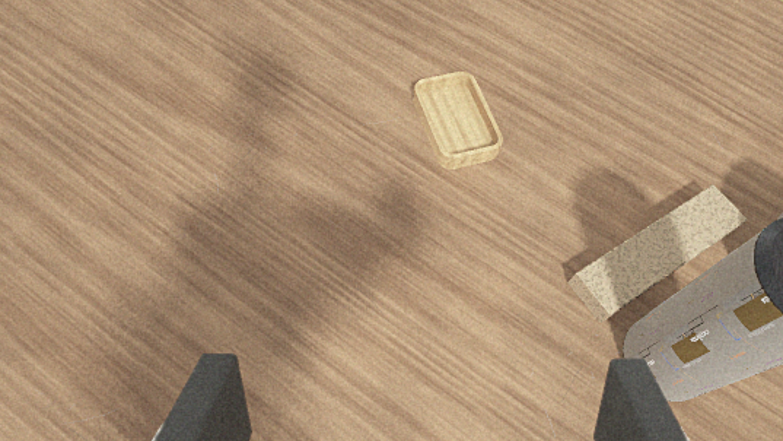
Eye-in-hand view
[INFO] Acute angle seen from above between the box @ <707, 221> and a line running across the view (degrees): 33
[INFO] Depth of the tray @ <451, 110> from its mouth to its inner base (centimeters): 1.0
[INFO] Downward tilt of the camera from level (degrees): 61
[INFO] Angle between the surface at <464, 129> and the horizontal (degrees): 0
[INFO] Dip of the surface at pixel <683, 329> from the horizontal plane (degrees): 90
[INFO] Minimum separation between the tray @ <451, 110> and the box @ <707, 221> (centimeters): 10.1
